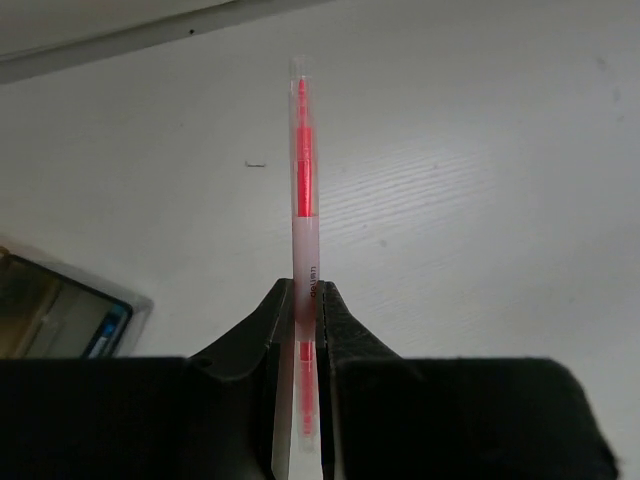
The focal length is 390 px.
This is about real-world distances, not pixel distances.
### Please compute the straight-line distance between point (190, 24) and point (77, 274).
around 8.4 inches

### How much distance separates the camera from point (452, 192)?
around 12.4 inches

### Find the distance between point (190, 24) and the camera.
around 12.2 inches

